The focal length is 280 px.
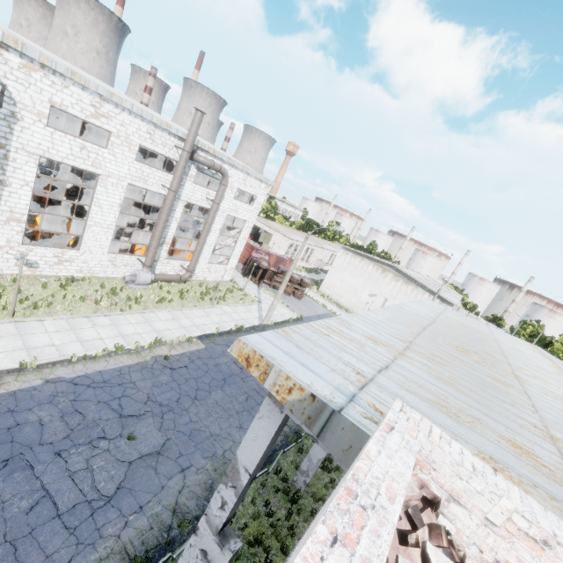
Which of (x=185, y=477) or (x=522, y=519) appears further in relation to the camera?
(x=185, y=477)

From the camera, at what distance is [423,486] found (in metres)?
2.35

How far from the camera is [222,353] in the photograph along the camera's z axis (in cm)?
1809

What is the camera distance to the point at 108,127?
16.0 meters

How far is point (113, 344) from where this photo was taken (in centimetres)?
1457

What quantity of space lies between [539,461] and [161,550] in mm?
9720

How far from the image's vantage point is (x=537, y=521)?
1.98m

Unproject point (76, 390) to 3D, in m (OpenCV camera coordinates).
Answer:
(-8.28, 4.40, 11.39)

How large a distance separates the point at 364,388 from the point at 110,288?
20.0 meters

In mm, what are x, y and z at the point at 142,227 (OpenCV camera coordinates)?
(-13969, -5420, 28203)

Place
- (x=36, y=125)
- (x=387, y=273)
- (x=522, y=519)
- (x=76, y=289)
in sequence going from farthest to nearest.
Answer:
(x=387, y=273) > (x=76, y=289) > (x=36, y=125) > (x=522, y=519)

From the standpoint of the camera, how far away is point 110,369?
13.1 metres

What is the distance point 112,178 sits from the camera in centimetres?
1741

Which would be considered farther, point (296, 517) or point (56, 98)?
point (56, 98)

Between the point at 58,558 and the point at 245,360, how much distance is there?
845 cm

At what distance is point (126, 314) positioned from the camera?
17.3m

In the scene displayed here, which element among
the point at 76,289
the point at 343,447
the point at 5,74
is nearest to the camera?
the point at 343,447

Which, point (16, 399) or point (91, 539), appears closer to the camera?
point (91, 539)

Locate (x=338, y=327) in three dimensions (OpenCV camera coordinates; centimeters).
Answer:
(122, 100, 607)

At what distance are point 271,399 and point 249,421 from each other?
11.1 meters

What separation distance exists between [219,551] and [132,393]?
955 cm

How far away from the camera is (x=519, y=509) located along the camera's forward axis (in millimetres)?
2014

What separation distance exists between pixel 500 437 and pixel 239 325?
19.7 metres
